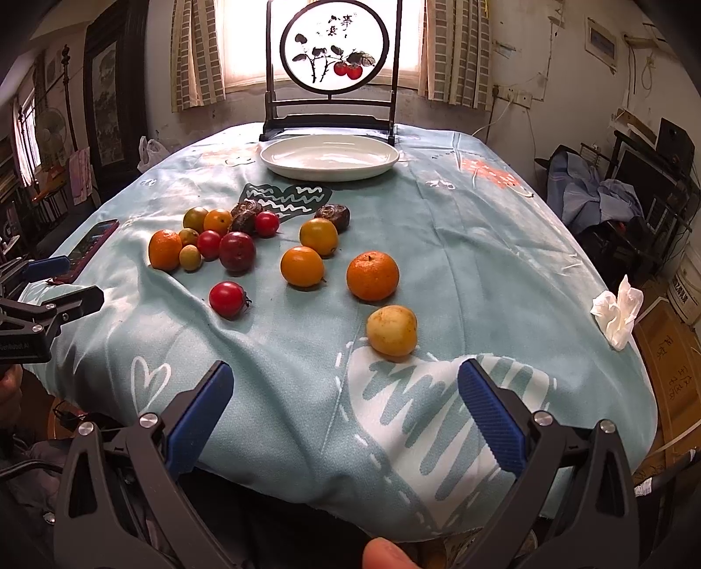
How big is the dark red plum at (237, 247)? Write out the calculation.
Actual size: about 4.2 cm
Endpoints: (237, 231), (237, 275)
Size in the image = 275 - 231 = 44 px
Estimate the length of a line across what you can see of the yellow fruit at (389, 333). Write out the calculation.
Actual size: about 3.5 cm
Endpoints: (366, 333), (417, 333)
Size in the image = 417 - 366 = 51 px
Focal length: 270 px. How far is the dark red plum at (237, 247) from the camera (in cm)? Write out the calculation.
Depth = focal length * actual size / size in the image = 270 * 4.2 / 44 = 25.8 cm
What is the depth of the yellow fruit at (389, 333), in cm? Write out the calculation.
Depth = focal length * actual size / size in the image = 270 * 3.5 / 51 = 18.5 cm
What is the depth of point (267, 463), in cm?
12.7
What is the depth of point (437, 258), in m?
0.27
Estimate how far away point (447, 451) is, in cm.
13.0
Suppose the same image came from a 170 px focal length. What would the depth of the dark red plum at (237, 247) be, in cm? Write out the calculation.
Depth = focal length * actual size / size in the image = 170 * 4.2 / 44 = 16.2 cm
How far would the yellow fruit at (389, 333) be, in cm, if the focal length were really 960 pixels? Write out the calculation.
Depth = focal length * actual size / size in the image = 960 * 3.5 / 51 = 65.9 cm
